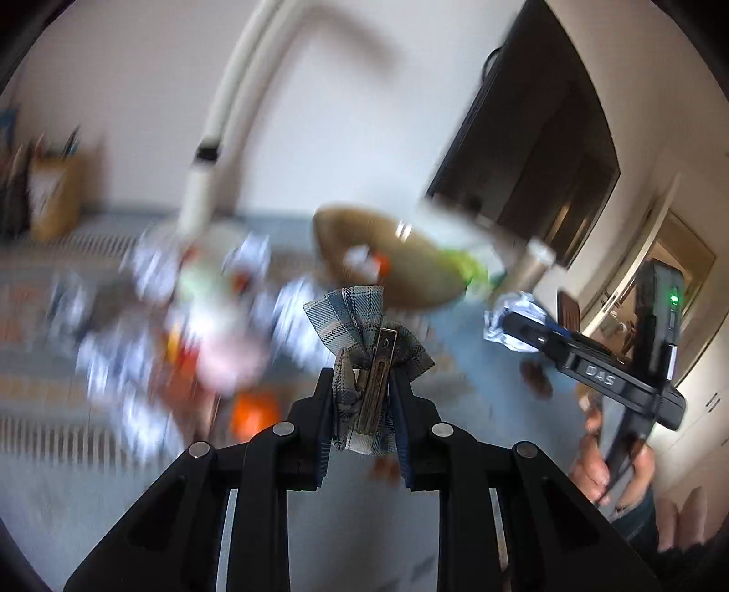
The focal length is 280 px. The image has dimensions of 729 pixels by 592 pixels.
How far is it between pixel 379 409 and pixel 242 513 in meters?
0.070

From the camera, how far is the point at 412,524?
0.172 meters

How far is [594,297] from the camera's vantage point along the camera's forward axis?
1.490m

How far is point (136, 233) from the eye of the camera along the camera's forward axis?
28.5cm

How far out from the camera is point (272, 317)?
0.225 m

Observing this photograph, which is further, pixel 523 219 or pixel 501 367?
pixel 523 219

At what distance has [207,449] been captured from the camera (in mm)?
63

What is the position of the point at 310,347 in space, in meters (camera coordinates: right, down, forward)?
(-0.044, 0.038, 0.239)

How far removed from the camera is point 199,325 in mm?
174

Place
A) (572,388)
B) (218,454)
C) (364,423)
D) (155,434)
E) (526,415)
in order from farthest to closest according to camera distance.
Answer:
1. (572,388)
2. (526,415)
3. (155,434)
4. (364,423)
5. (218,454)

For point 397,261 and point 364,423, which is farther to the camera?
point 397,261

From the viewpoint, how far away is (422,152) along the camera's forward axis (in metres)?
0.479

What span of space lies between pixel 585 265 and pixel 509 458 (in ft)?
5.020

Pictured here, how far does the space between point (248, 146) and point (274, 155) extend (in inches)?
1.86

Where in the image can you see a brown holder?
(54, 201)

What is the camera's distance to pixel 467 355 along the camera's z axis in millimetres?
398

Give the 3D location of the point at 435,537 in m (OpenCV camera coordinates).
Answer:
(0.062, 0.193, 0.167)

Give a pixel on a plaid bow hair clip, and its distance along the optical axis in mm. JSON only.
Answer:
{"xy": [371, 337], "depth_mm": 127}

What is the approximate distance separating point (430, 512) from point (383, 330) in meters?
0.183
